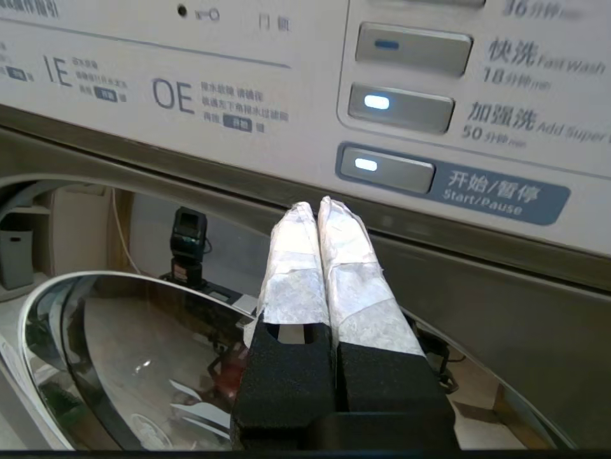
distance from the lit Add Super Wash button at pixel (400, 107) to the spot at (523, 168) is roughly 4.1cm
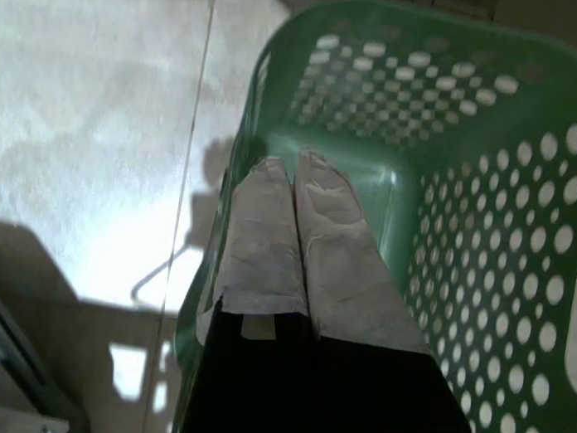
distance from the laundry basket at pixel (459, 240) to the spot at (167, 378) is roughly 37.7cm
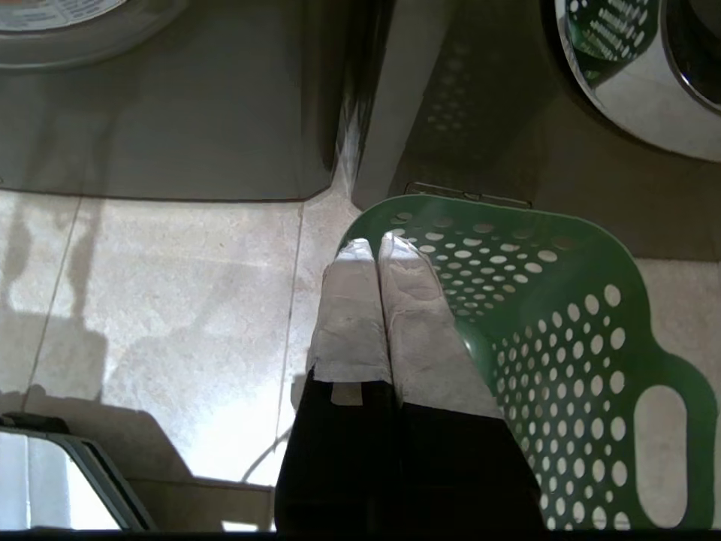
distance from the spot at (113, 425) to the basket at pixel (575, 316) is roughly 59.0cm
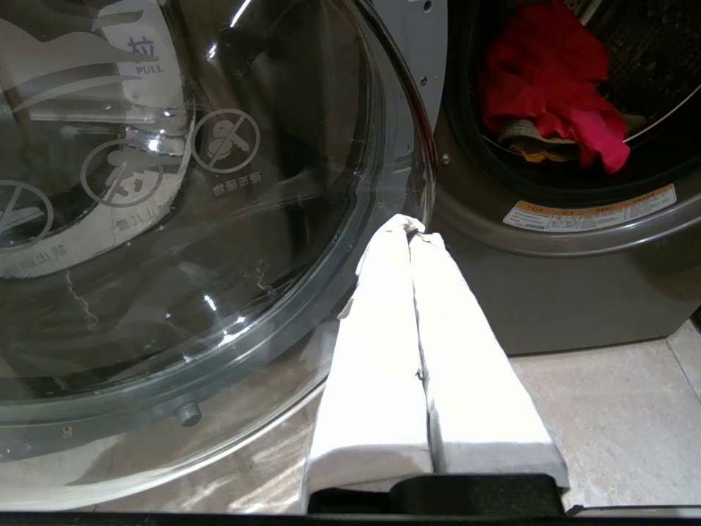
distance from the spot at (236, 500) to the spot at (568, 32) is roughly 88.5cm
